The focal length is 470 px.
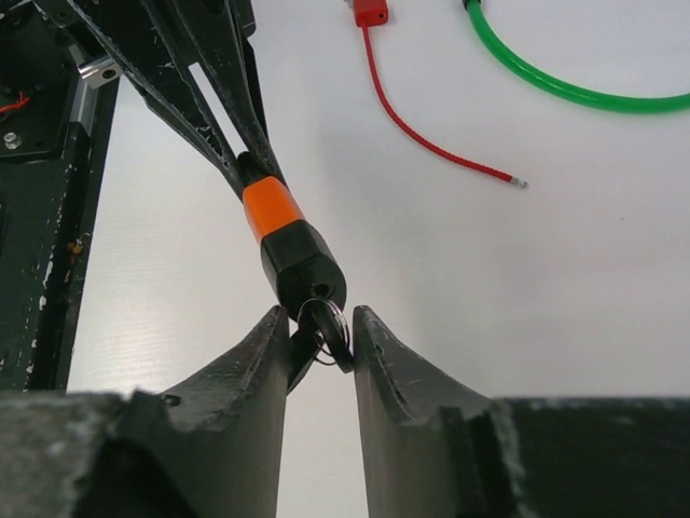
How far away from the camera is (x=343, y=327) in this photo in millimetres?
149

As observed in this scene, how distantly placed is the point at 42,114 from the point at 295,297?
0.372 metres

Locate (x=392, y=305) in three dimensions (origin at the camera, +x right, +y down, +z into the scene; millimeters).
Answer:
(33, 33, 325)

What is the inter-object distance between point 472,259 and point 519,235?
0.043 metres

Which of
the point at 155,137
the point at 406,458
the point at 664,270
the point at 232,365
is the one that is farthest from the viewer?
the point at 155,137

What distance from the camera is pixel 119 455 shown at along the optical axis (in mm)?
36

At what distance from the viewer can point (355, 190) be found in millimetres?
372

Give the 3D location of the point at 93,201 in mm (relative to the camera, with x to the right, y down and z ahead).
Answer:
(-208, -48, 371)

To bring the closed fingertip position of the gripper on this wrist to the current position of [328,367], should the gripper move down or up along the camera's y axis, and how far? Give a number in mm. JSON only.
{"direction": "down", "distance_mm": 52}

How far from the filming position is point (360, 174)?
0.381 metres

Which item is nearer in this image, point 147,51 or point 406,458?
point 406,458

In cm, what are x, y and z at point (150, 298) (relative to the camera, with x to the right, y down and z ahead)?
(-13.7, 2.8, 32.0)

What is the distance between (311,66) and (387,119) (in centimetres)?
9.8

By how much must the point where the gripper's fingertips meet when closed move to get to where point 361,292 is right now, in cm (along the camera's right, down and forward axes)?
(2.0, 0.6, 18.0)

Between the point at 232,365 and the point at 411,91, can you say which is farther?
the point at 411,91

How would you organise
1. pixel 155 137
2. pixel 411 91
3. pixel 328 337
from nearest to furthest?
pixel 328 337
pixel 155 137
pixel 411 91

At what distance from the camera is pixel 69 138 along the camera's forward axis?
1.260 feet

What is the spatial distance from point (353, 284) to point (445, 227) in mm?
87

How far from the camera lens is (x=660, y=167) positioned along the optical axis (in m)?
0.394

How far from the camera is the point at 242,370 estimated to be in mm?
91

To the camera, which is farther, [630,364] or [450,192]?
[450,192]

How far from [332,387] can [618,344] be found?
19.3 cm

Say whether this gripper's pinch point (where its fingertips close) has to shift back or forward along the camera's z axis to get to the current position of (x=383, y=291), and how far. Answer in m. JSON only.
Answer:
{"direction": "forward", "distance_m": 0.180}

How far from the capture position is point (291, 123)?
0.406 meters

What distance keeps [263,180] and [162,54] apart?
54 millimetres

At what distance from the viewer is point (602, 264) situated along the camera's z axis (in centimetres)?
34.7

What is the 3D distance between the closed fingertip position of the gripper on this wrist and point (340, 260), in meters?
0.192
